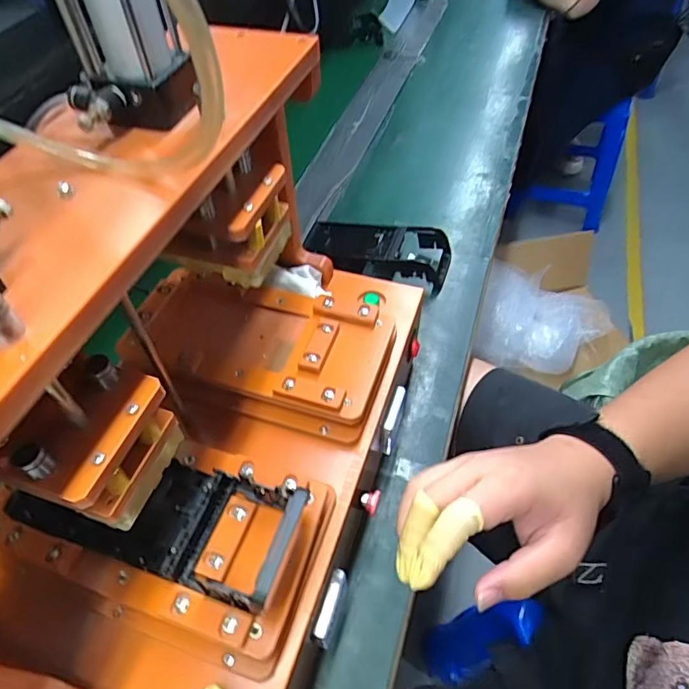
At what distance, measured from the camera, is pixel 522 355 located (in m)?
1.19

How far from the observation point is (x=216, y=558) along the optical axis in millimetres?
335

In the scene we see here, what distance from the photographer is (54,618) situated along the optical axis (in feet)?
1.17

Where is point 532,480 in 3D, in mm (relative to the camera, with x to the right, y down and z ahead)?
(110, 80, 298)

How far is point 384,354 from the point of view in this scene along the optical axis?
1.514 feet

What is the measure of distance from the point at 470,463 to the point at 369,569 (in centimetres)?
21.9

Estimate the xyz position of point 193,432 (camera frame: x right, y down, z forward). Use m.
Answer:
(-0.137, 0.080, 0.455)

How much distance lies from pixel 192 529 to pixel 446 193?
2.353ft

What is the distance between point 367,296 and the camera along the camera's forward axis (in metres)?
0.54

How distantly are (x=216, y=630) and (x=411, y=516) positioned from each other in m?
0.14

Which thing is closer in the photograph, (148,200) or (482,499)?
(148,200)

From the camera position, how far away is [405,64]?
124.4 centimetres

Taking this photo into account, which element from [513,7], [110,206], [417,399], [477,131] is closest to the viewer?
[110,206]

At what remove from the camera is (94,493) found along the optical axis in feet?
0.79

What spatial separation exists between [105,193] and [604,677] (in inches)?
20.31

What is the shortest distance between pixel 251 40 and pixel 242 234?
0.571ft

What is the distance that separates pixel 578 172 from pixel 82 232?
2.54m

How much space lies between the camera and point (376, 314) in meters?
0.47

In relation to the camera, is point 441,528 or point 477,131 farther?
point 477,131

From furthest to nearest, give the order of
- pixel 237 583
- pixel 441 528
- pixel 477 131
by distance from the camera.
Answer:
pixel 477 131 > pixel 237 583 > pixel 441 528

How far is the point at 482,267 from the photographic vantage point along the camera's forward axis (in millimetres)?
759

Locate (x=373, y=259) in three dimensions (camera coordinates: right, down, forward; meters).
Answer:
(0.041, -0.119, 0.727)

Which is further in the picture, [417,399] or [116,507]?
[417,399]
